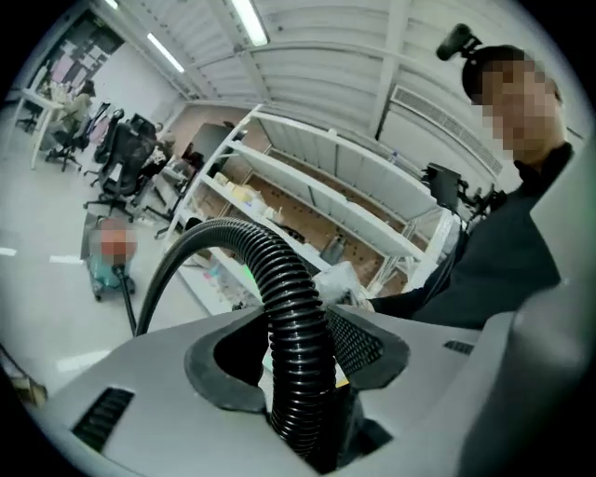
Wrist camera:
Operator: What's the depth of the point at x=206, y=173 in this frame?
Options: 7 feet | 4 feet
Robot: 4 feet
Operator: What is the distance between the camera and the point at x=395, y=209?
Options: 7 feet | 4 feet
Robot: 4 feet
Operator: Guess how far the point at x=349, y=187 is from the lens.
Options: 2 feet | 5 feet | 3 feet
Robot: 5 feet
